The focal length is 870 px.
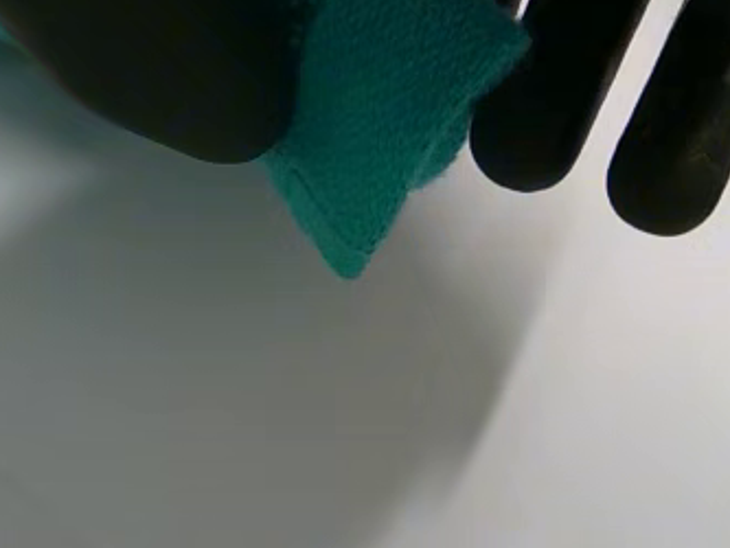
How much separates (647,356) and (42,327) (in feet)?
0.519

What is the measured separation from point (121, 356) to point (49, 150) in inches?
1.85

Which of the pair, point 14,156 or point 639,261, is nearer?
point 14,156

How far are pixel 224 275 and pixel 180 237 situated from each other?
0.038 ft

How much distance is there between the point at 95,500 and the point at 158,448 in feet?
0.046

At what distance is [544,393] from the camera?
20.7 centimetres

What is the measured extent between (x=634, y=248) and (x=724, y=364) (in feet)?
0.141

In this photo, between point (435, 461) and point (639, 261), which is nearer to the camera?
point (435, 461)

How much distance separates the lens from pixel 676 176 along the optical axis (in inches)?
4.60

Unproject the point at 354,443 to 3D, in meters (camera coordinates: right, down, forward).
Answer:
(-0.002, 0.033, 0.171)

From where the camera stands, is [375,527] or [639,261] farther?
[639,261]

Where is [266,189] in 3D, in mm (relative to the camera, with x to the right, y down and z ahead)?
(-22, -19, 198)

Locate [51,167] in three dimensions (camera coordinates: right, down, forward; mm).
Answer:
(-61, -21, 170)

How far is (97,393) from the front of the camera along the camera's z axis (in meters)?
0.149

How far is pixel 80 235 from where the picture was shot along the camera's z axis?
0.542ft

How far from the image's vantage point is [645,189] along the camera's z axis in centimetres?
11.9

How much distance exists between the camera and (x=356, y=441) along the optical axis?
0.562 ft

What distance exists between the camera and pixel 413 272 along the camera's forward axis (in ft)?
0.683

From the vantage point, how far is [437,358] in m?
0.196

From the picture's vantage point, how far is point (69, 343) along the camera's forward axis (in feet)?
0.498
